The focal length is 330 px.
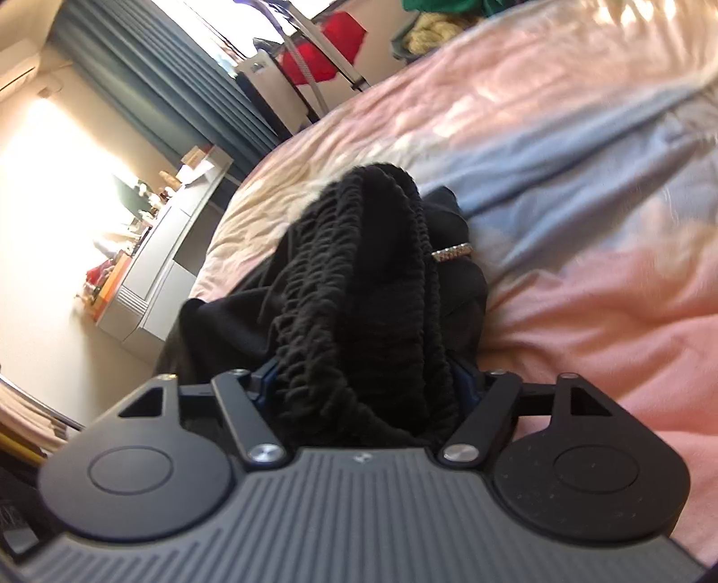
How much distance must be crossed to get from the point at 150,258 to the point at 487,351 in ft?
4.627

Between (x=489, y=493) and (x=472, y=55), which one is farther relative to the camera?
(x=472, y=55)

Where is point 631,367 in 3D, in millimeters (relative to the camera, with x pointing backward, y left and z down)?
(-124, -133, 45)

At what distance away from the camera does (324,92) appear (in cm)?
123.4

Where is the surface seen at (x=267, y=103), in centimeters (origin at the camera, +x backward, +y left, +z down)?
(-96.5, 32.4, -57.5)

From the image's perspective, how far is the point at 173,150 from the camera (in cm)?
179.8

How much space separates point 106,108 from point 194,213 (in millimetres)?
1140

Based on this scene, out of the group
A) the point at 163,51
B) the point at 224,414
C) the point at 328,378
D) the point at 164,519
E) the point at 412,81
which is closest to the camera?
the point at 164,519

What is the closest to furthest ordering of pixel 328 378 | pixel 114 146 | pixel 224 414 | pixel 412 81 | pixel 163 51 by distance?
pixel 224 414, pixel 328 378, pixel 412 81, pixel 163 51, pixel 114 146

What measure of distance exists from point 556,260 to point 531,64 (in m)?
0.323

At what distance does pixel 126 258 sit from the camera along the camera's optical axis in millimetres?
1142

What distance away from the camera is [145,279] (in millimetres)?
1150

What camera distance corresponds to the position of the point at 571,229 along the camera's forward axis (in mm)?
191

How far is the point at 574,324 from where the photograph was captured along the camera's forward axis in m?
0.158

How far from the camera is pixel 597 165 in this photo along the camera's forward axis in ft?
0.660

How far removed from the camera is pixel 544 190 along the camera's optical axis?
224 millimetres

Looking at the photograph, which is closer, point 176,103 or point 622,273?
point 622,273

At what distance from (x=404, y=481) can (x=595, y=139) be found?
28.4cm

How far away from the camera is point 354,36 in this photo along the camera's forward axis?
109.2cm

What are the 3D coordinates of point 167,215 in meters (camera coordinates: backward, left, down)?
(-1.331, 0.910, -0.287)

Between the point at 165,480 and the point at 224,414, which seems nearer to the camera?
the point at 165,480

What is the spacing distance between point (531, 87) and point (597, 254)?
25.9 cm

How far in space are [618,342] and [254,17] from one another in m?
2.123
